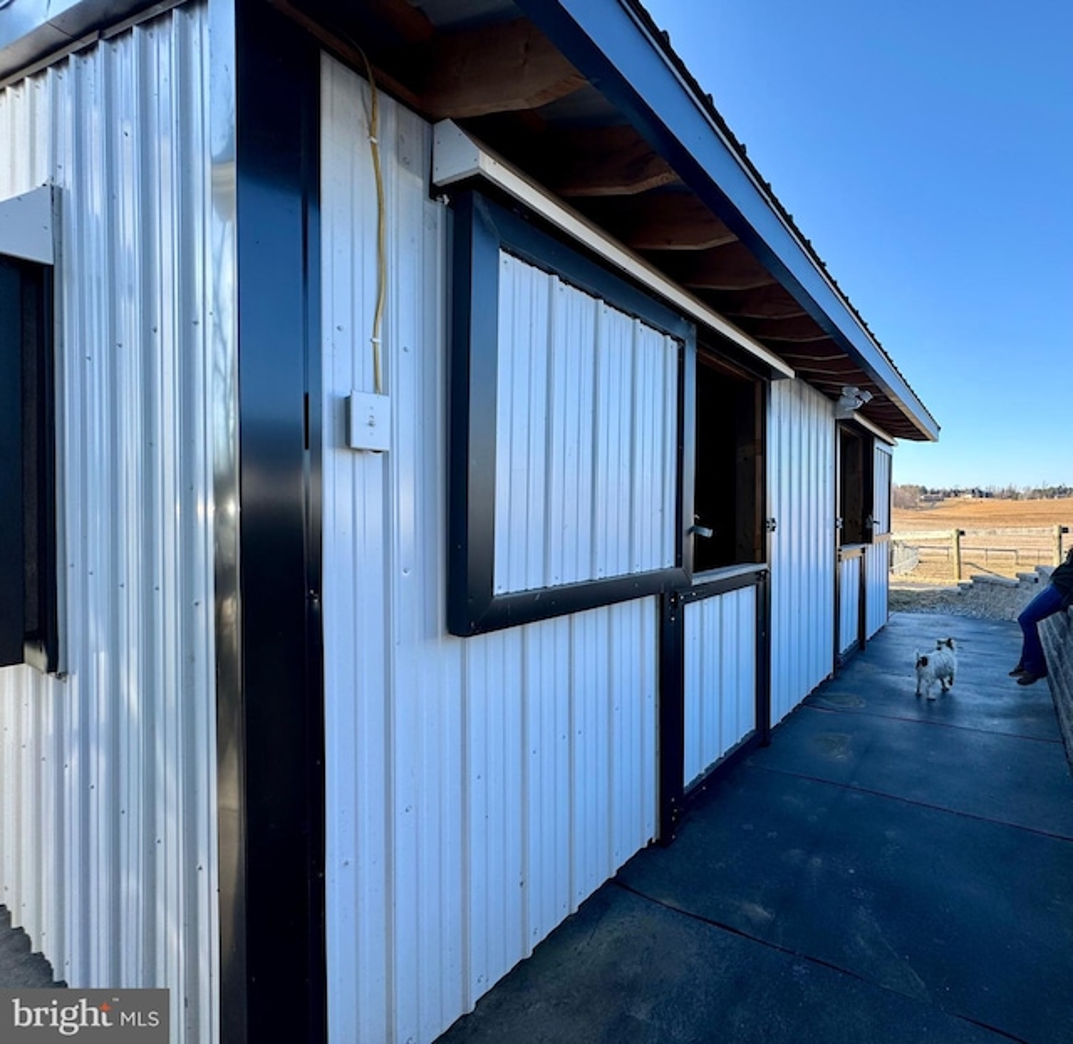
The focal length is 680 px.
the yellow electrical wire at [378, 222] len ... 93 cm
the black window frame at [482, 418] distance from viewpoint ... 202 cm
